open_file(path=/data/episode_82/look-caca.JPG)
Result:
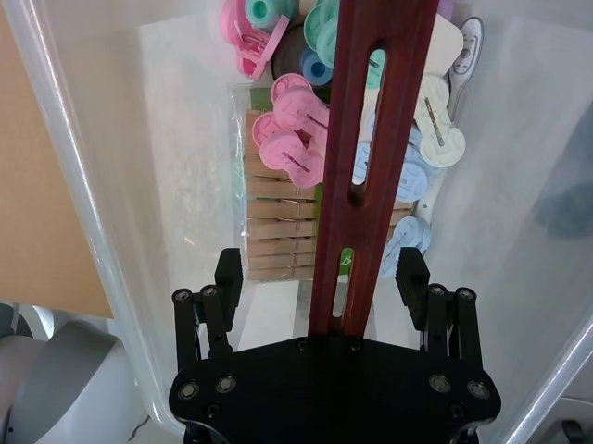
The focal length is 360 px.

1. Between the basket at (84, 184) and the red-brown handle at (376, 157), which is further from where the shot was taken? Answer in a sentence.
Comparing the basket at (84, 184) and the red-brown handle at (376, 157), the more distant object is the basket.
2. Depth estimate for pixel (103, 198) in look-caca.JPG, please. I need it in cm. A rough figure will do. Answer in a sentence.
The z-distance from the camera to pixel (103, 198) in look-caca.JPG is 13 centimeters.
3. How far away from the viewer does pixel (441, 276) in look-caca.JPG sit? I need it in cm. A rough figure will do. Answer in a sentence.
Along the camera's viewing axis, pixel (441, 276) in look-caca.JPG is 30 centimeters out.
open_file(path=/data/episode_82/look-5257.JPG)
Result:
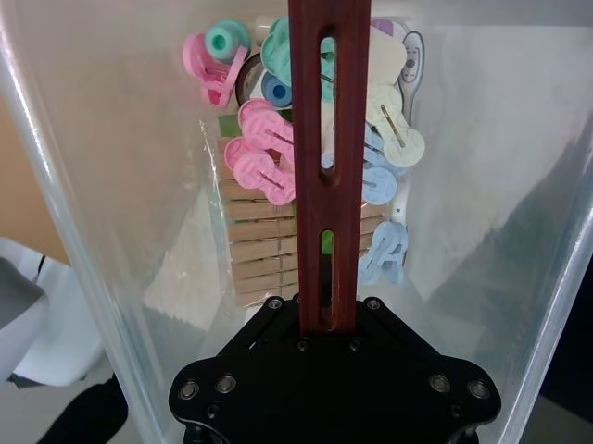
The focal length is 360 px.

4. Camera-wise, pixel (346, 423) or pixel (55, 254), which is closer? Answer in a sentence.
For pixel (346, 423) versus pixel (55, 254), closer to the camera is pixel (346, 423).
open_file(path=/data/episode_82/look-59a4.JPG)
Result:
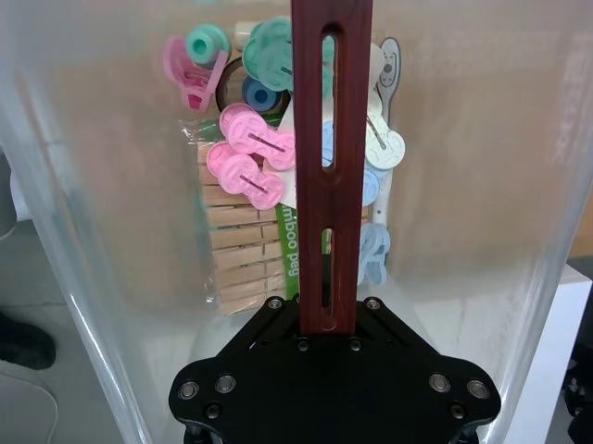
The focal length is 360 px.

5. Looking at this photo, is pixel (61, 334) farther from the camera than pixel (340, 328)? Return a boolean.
true
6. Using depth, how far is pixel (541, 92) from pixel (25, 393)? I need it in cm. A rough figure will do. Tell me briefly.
As the crow flies, pixel (541, 92) to pixel (25, 393) is 139 centimeters.
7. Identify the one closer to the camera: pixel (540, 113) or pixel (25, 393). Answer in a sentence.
When pixel (540, 113) and pixel (25, 393) are compared by distance to the camera, the closer is pixel (540, 113).
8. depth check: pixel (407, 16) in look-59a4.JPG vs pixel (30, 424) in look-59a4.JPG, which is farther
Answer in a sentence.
Given pixel (407, 16) in look-59a4.JPG and pixel (30, 424) in look-59a4.JPG, the farther one from the lens is pixel (30, 424) in look-59a4.JPG.
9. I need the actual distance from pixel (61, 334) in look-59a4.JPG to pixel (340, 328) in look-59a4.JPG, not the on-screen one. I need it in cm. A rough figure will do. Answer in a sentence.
The segment joining pixel (61, 334) in look-59a4.JPG and pixel (340, 328) in look-59a4.JPG has a length of 113 centimeters.
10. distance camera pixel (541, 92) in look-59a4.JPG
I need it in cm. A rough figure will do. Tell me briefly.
Pixel (541, 92) in look-59a4.JPG is at a depth of 33 centimeters.
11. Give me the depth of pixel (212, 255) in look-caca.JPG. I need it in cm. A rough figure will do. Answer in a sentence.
The z-distance from the camera to pixel (212, 255) in look-caca.JPG is 30 centimeters.
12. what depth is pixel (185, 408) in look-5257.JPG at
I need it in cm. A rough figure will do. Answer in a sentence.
The camera is separated from pixel (185, 408) in look-5257.JPG by 10 centimeters.
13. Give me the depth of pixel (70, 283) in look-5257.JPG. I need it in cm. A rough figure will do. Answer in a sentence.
Pixel (70, 283) in look-5257.JPG appears at a camera distance of 63 centimeters.
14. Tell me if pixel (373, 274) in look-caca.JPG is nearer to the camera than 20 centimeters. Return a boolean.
true
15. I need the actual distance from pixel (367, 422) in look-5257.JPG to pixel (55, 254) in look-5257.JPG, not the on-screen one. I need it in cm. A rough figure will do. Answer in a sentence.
The direct distance between pixel (367, 422) in look-5257.JPG and pixel (55, 254) in look-5257.JPG works out to 49 centimeters.
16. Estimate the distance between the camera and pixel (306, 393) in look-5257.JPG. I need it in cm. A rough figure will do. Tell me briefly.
The depth of pixel (306, 393) in look-5257.JPG is 11 centimeters.
